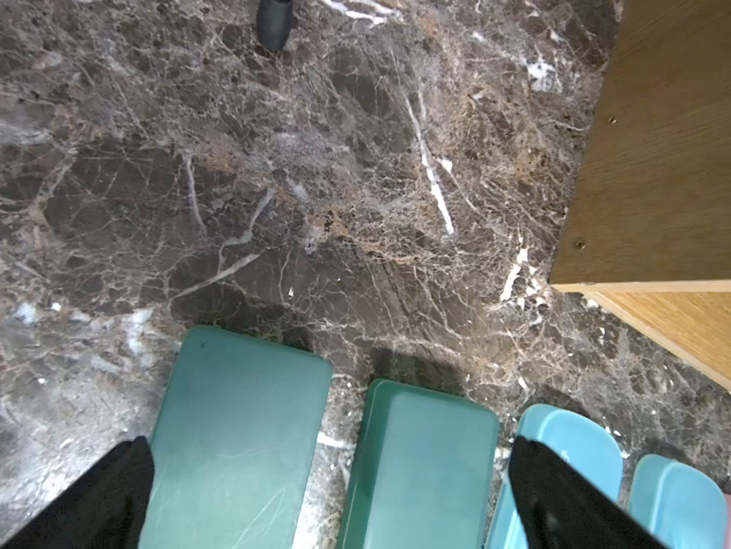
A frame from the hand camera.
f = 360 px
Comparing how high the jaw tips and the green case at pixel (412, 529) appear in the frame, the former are higher.
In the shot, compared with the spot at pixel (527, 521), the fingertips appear higher.
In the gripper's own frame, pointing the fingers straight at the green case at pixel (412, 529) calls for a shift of 35 mm right and 100 mm down.
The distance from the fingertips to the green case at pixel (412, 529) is 112 mm.
